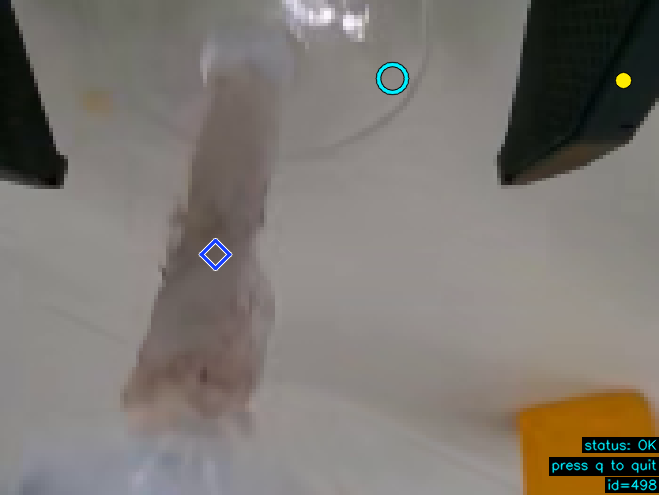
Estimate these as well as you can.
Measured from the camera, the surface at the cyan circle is 0.13 metres away.
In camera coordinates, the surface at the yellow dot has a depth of 0.06 metres.
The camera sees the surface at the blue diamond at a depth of 0.09 metres.
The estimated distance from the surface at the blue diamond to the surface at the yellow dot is 0.05 metres.
